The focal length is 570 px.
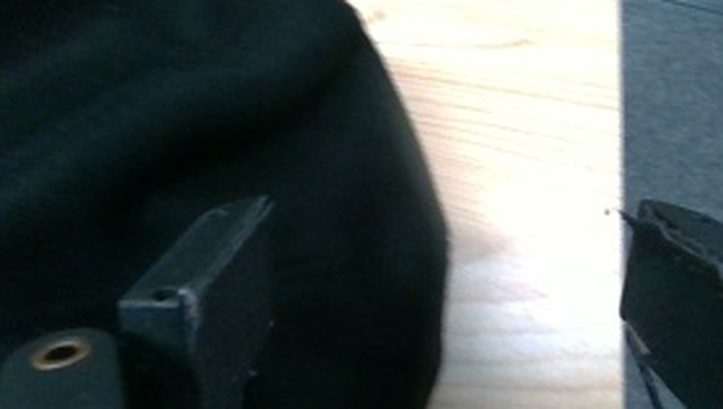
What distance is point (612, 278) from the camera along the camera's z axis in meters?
0.201

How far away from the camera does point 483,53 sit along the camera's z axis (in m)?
0.254

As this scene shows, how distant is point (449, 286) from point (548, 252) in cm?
4.0

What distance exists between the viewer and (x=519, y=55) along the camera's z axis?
0.253m

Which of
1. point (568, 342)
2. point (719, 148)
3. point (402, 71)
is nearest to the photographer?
point (568, 342)

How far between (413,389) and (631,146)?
0.867 meters

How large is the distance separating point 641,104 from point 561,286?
88.6 cm

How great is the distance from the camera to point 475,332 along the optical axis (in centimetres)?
19.1

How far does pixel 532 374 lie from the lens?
0.184 meters

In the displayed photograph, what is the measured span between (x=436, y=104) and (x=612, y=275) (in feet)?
0.322

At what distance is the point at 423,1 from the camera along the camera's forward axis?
26.9 cm

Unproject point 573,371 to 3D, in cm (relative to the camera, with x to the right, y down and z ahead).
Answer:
(7.2, 5.6, 18.5)

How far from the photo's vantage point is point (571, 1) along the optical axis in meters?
0.271

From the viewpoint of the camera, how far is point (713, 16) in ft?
3.467

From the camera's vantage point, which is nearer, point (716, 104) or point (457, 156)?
point (457, 156)

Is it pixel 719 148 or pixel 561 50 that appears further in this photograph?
pixel 719 148

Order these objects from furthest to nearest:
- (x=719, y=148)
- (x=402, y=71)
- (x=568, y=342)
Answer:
(x=719, y=148) → (x=402, y=71) → (x=568, y=342)

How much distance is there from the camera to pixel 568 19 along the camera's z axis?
26.4 centimetres

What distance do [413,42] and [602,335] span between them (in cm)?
14.8

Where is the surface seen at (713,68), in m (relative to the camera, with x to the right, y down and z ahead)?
(0.647, -0.250, 0.996)

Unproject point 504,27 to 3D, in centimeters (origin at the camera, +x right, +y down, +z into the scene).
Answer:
(6.7, -8.3, 26.2)

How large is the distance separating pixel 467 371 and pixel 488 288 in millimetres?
31

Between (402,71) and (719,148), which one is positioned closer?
(402,71)
